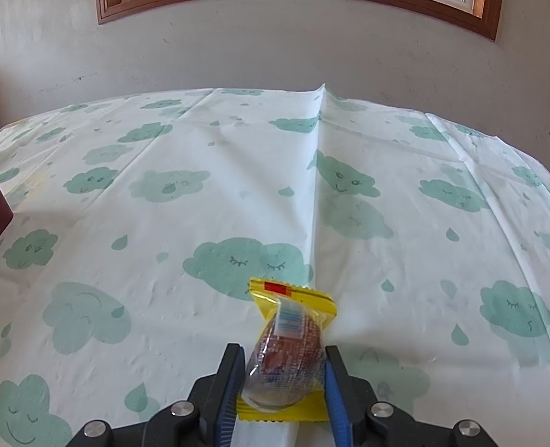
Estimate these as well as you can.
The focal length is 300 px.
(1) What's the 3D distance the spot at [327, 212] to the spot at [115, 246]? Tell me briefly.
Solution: Straight-line distance, the spot at [327, 212] to the spot at [115, 246]: 5.7 inches.
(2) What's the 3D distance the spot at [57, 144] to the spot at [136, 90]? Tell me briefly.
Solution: Straight-line distance, the spot at [57, 144] to the spot at [136, 90]: 38.1 inches.
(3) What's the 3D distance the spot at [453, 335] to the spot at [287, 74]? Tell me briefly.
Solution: Straight-line distance, the spot at [453, 335] to the spot at [287, 74]: 41.7 inches.
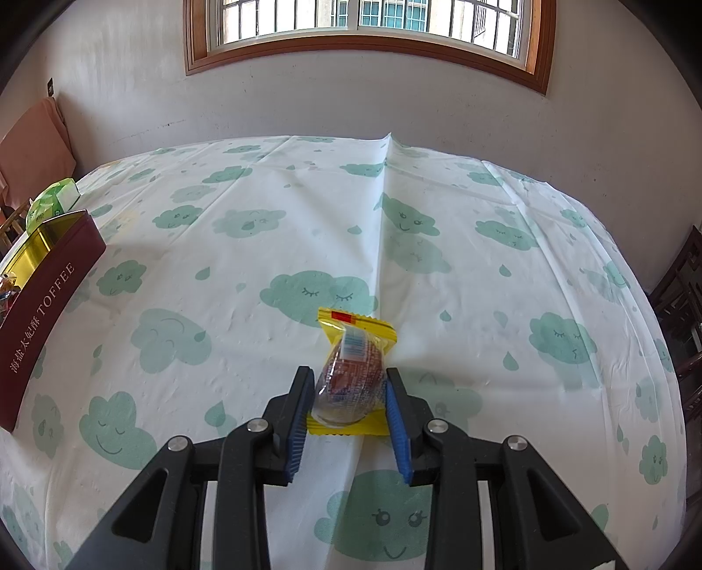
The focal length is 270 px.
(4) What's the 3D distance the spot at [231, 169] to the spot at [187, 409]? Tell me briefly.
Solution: Straight-line distance, the spot at [231, 169] to the spot at [187, 409]: 12.3 inches.
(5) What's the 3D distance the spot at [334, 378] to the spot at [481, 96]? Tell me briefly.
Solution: Straight-line distance, the spot at [334, 378] to the spot at [481, 96]: 44.1 inches.
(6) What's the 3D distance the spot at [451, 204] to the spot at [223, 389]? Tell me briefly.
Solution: Straight-line distance, the spot at [451, 204] to the spot at [223, 389]: 10.3 inches.
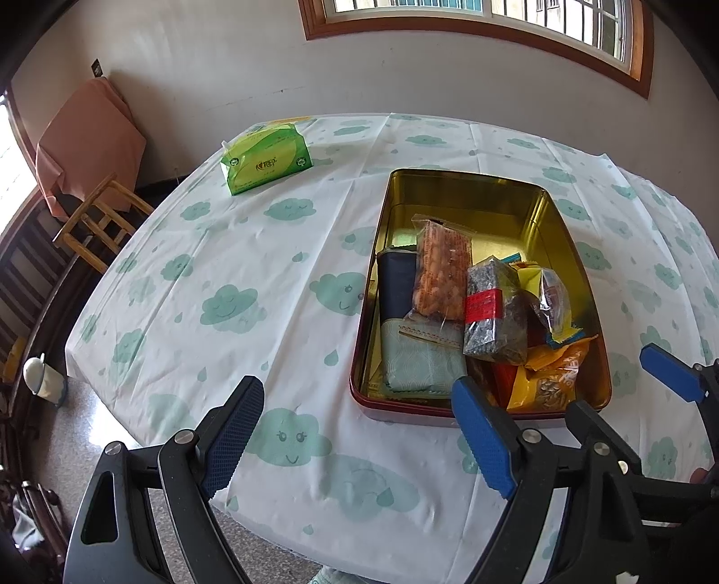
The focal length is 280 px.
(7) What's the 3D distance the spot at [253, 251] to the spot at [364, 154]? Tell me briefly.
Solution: Straight-line distance, the spot at [253, 251] to the spot at [364, 154]: 9.3 inches.
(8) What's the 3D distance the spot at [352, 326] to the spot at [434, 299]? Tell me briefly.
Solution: Straight-line distance, the spot at [352, 326] to the spot at [434, 299]: 3.2 inches.
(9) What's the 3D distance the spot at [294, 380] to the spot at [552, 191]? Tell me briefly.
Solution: Straight-line distance, the spot at [294, 380] to the spot at [552, 191]: 16.3 inches.
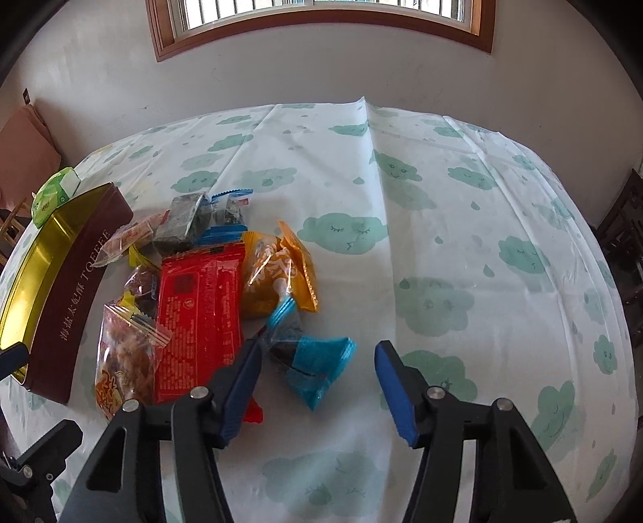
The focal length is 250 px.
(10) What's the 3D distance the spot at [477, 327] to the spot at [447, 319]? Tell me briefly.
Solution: Straight-line distance, the spot at [477, 327] to the spot at [447, 319]: 1.0 inches.
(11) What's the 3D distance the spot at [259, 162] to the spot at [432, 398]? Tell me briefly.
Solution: Straight-line distance, the spot at [259, 162] to the spot at [432, 398]: 11.1 inches.
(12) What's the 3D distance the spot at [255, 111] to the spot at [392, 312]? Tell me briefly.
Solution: Straight-line distance, the spot at [255, 111] to the spot at [392, 312]: 17.7 inches.
